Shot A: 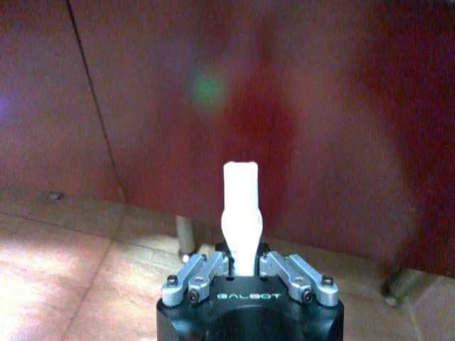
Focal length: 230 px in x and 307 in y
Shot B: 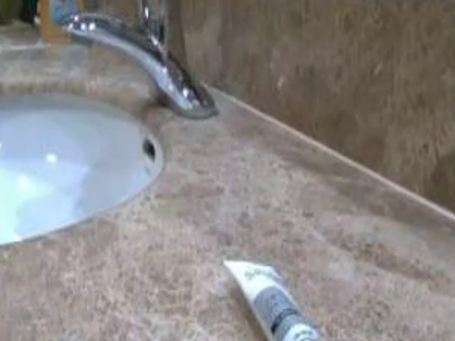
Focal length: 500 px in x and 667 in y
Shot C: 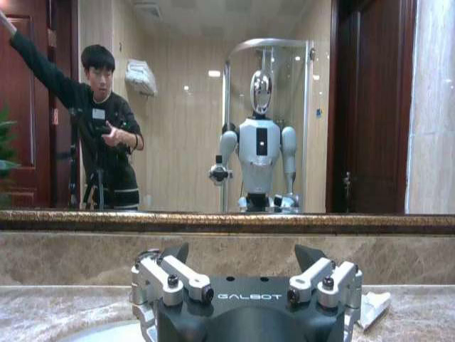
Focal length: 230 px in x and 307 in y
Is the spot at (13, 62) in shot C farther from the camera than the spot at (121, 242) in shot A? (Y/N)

Y

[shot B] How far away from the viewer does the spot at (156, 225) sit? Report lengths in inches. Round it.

Around 15 in

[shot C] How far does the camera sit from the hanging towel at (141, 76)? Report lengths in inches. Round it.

Around 92 in

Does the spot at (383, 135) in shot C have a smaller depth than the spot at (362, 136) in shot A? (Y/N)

N

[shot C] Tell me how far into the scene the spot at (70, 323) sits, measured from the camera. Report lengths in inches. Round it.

Around 13 in

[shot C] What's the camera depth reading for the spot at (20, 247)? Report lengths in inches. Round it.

Around 16 in

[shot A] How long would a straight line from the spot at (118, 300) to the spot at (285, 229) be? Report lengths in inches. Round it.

Around 18 in

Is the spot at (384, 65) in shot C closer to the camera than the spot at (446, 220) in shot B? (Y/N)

N

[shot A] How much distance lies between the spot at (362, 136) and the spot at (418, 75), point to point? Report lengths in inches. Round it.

Around 3 in

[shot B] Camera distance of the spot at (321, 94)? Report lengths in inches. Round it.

Around 20 in

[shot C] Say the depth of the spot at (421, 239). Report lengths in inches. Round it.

Around 18 in

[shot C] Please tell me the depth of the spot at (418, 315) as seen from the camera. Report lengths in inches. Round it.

Around 15 in

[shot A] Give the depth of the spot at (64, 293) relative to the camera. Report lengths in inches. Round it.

Around 24 in

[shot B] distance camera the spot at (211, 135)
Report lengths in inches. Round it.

Around 22 in

